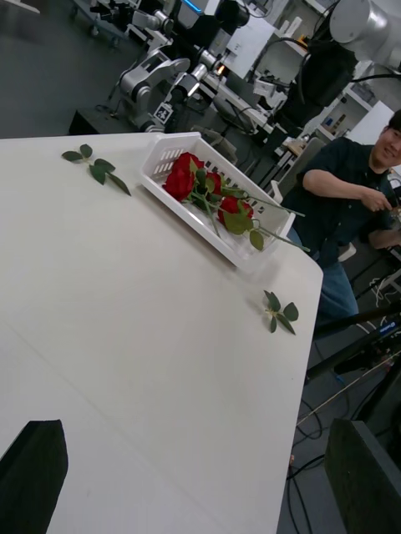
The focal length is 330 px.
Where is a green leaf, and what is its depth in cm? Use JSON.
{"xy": [291, 312], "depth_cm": 75.7}
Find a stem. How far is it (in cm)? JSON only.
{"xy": [263, 230], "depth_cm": 86.1}
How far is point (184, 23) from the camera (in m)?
1.914
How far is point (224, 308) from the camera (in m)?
0.638
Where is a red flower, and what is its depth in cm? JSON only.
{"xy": [179, 184], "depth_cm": 77.5}
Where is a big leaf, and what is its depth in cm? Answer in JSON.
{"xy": [273, 301], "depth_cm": 73.8}
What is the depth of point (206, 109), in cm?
472.4
